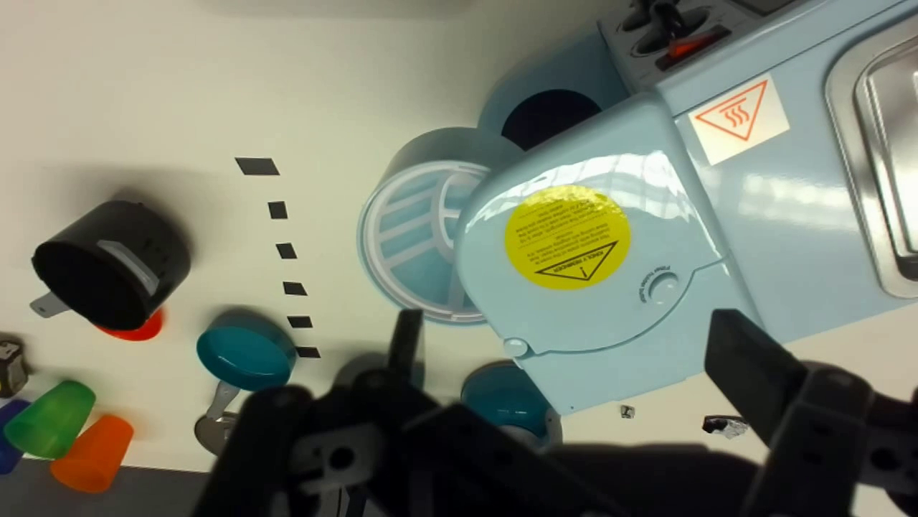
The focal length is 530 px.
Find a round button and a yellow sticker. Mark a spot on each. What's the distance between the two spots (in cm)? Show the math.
Round button: pixel (664, 286), depth ≈ 28.1 cm
Yellow sticker: pixel (569, 232), depth ≈ 27.2 cm
Difference across the image ≈ 6.0 cm
Depth difference = 28.1 - 27.2 = 0.9 cm
Distance = √(difference across the image² + depth difference²) = √(6.0² + 0.9²) = 6.1 cm
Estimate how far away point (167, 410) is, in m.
0.754
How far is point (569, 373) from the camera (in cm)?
33.1
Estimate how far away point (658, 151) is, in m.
0.244
